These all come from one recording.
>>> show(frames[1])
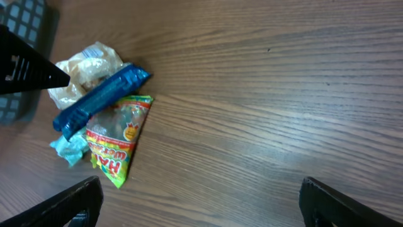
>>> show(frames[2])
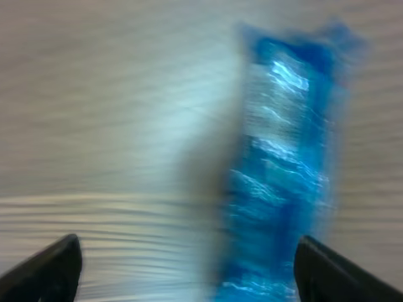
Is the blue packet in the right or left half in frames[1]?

left

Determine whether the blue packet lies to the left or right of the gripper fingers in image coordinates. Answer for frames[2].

right

